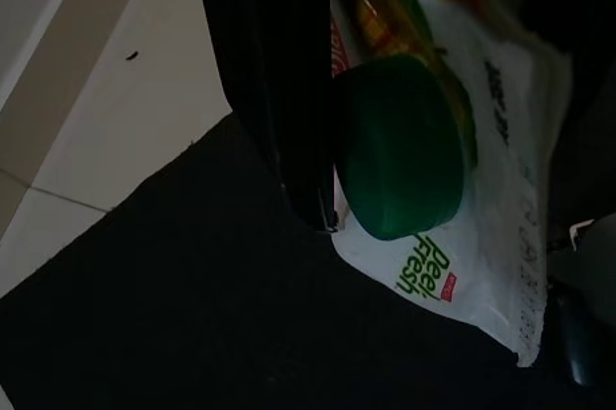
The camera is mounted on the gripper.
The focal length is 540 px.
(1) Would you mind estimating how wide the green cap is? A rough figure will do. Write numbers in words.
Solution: nineteen millimetres
